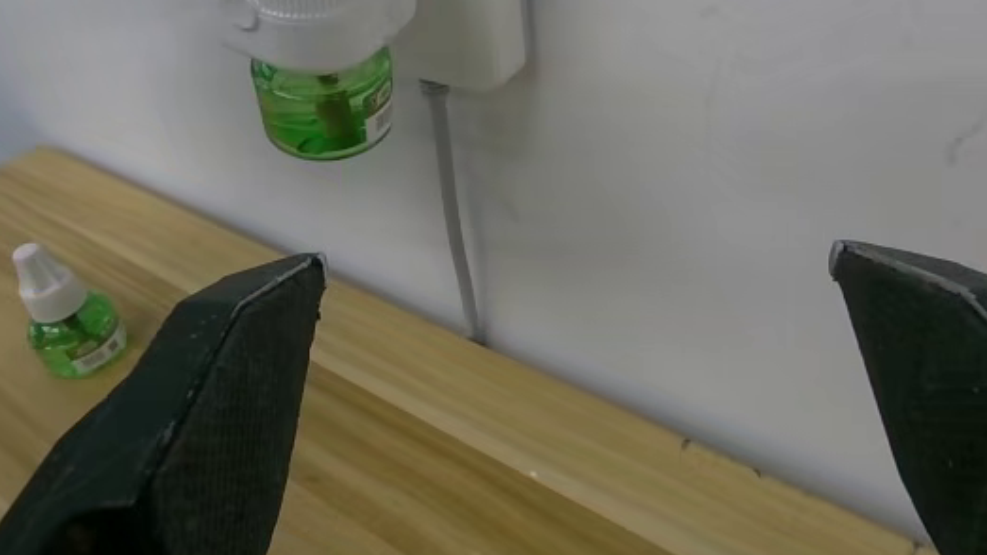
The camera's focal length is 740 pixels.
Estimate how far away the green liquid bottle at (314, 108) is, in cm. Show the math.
Actual span ~ 4.3 cm
Edge pixels: (261, 114), (392, 100)
Span in pixels = sqrt((392 - 261)**2 + (114 - 100)**2) = 132 px
Depth = focal length * actual span / span in pixels = 740 * 4.3 / 132 = 24.1 cm
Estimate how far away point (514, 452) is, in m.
0.338
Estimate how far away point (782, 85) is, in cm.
24.2
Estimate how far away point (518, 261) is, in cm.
37.1
